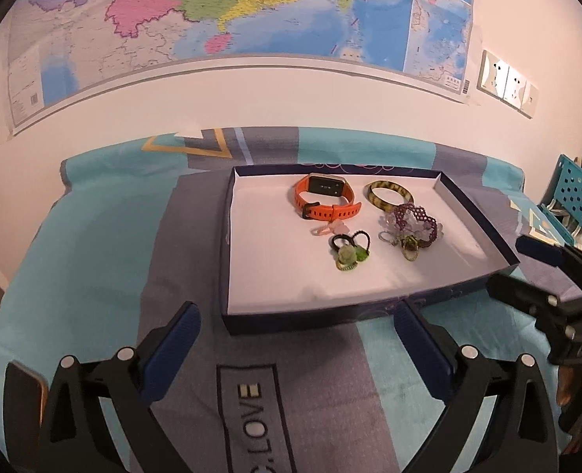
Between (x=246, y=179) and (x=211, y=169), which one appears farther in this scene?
(x=211, y=169)

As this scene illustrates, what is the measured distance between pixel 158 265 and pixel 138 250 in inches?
1.36

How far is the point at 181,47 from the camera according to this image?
9.00 inches

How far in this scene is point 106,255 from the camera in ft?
0.632

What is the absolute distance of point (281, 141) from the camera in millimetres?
330

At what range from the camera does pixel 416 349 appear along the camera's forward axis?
8.2 centimetres

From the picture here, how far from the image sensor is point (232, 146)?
0.327 metres

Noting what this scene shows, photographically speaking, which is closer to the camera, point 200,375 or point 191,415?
point 191,415

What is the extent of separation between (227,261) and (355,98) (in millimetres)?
304

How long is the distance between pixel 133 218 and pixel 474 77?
589 mm

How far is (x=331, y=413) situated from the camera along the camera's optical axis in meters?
0.119

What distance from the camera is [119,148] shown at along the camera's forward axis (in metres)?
0.294

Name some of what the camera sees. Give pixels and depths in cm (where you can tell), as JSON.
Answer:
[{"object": "orange watch", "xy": [325, 200]}, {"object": "white floor", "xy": [255, 255], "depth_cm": 20.7}, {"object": "pink clip", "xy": [330, 228], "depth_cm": 23.3}, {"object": "large map", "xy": [231, 23]}, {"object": "yellow-brown bangle", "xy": [390, 195]}, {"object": "teal perforated basket", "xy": [577, 193]}]

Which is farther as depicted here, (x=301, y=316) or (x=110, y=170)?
(x=110, y=170)

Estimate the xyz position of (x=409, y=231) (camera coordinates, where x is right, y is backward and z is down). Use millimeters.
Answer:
(124, -232, -5)

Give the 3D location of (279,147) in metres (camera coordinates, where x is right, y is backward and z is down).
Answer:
(-0.017, -0.336, -0.130)

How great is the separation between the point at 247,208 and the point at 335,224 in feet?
0.306

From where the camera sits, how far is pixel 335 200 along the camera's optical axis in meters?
0.272
